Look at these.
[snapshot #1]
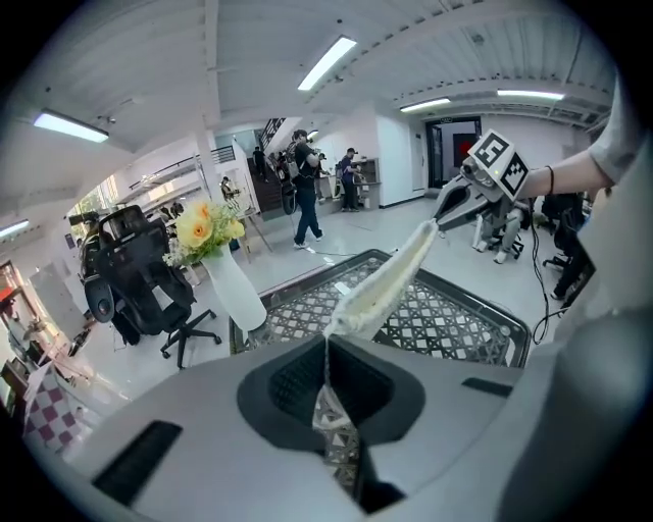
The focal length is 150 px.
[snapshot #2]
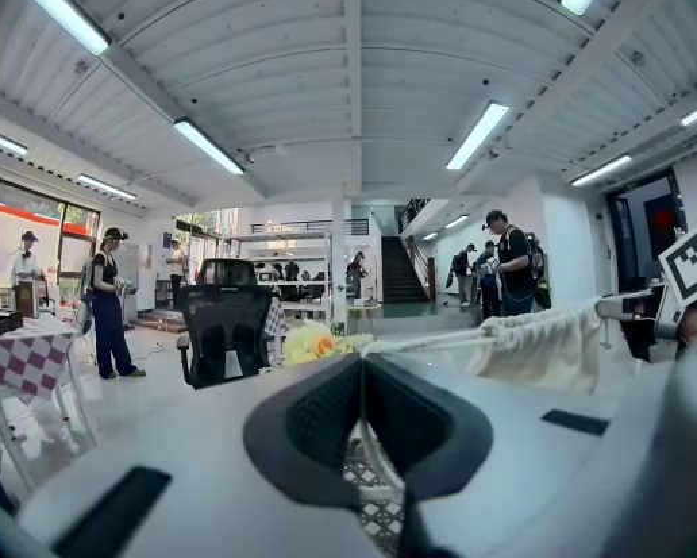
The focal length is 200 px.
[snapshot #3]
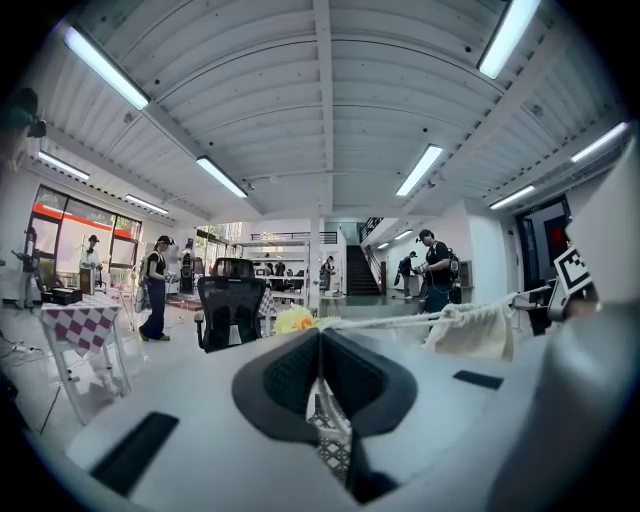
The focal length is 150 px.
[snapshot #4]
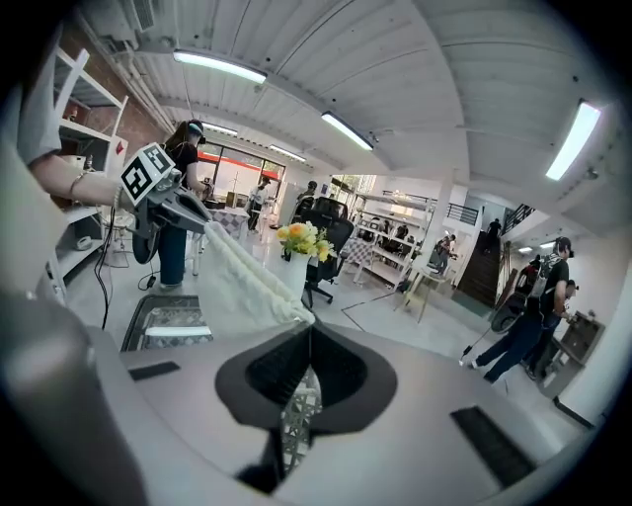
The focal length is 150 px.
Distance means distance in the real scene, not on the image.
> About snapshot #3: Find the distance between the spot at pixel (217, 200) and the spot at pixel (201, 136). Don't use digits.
seven feet
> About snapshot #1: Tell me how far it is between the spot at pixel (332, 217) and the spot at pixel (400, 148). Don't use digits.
nine feet
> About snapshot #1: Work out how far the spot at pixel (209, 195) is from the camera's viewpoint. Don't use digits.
nine feet
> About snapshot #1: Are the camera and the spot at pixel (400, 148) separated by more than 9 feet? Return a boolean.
true
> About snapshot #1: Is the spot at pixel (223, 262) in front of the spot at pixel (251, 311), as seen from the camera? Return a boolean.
true
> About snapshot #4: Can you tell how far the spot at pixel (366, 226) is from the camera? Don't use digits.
twelve feet
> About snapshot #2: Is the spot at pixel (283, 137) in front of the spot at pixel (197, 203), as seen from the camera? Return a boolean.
true
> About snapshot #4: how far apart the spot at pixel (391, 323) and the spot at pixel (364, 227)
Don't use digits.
eight feet
